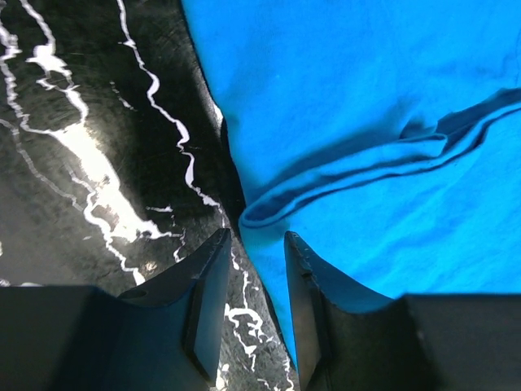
From where this photo was taken, how far away is the blue material? [inches]
Approximately 5.6 inches.

how far sideways is the blue material from the tool tip
[inches]
1.3 inches right.

